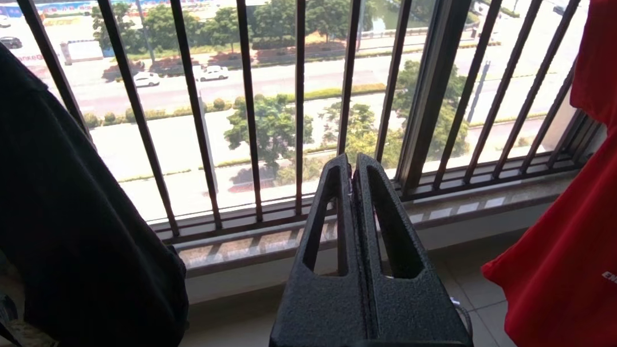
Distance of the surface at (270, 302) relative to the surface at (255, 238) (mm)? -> My estimate is 251 millimeters.
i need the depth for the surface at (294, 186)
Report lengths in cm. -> Somewhere near 118 centimeters.
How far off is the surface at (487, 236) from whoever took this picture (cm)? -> Maybe 123 centimeters.
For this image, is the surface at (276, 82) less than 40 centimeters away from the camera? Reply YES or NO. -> NO
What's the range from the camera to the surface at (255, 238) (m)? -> The surface at (255, 238) sits about 1.18 meters away.
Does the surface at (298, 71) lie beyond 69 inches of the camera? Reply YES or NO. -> NO
